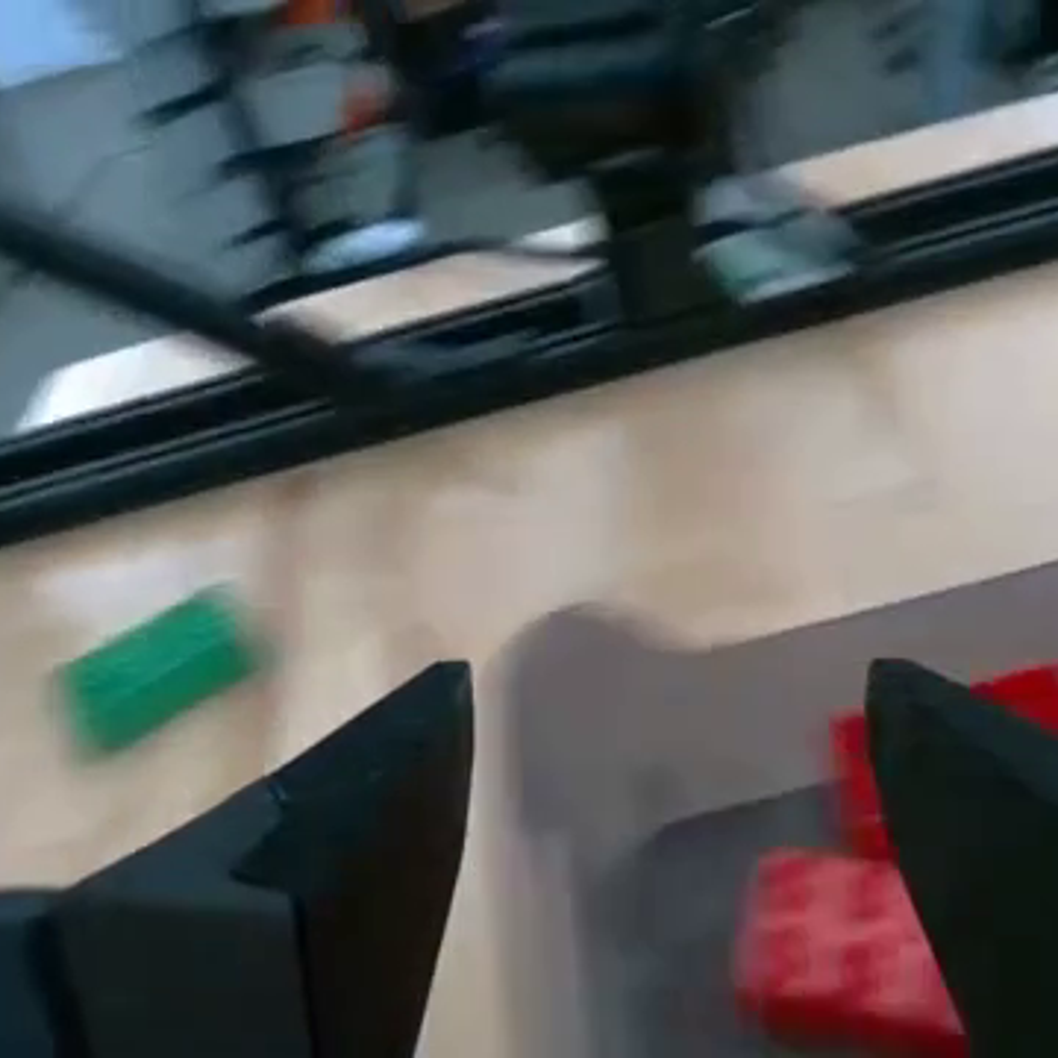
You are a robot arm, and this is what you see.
| width of the small green block at (x=180, y=659) | 1.3 inches |
| the small green block at (x=180, y=659) vs the red block at (x=836, y=959) farther | the small green block |
| length of the small green block at (x=180, y=659) | 2.4 inches |
| 3D dist the red block at (x=836, y=959) to the small green block at (x=180, y=659) | 9.1 inches |
